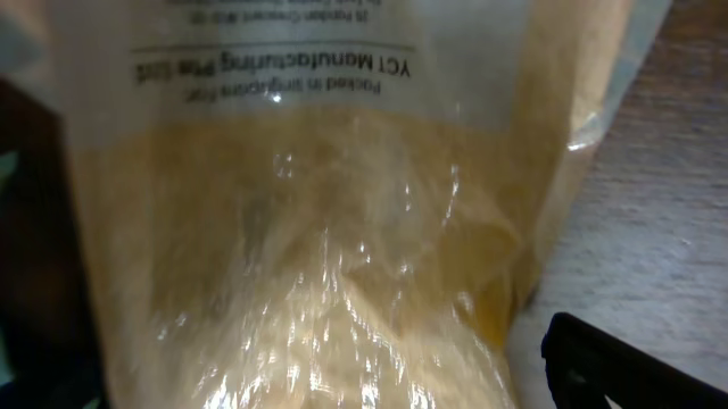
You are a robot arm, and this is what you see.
Is the spot at (556, 328) more in the foreground than the spot at (83, 386)? Write 1 for yes and 0 for no.
Answer:
0
Distance, the spot at (534, 373) to the spot at (670, 336)?
Answer:
around 4.1 cm
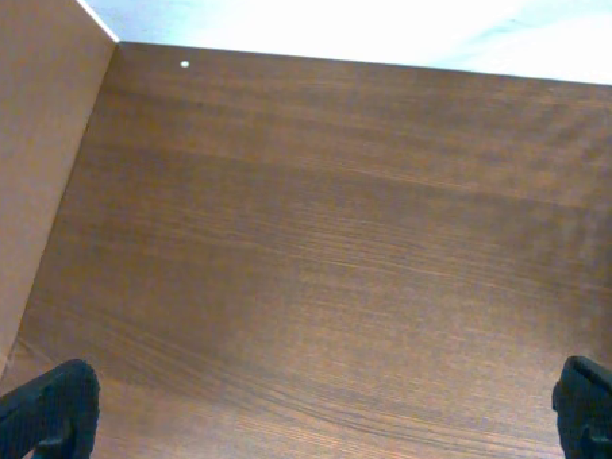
Is the spot at (126, 200) more in the foreground than the spot at (439, 448)? Write 1 for yes and 0 for no.
Answer:
0
Distance, the spot at (22, 211) to the spot at (319, 435)?
Answer:
around 42.0 cm
